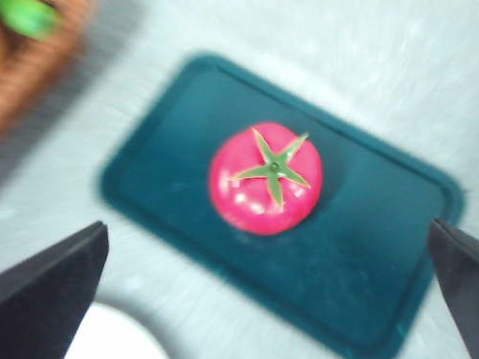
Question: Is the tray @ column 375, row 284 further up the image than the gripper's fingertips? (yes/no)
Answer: no

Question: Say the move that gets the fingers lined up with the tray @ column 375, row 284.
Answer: right: 8.0 cm; down: 15.4 cm

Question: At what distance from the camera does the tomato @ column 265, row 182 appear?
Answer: ~29.3 cm

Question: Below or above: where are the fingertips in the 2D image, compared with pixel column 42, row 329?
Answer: above

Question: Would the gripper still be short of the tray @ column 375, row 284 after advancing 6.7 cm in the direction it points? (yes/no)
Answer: yes

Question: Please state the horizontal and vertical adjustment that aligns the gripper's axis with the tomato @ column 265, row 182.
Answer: left: 0.2 cm; down: 6.7 cm

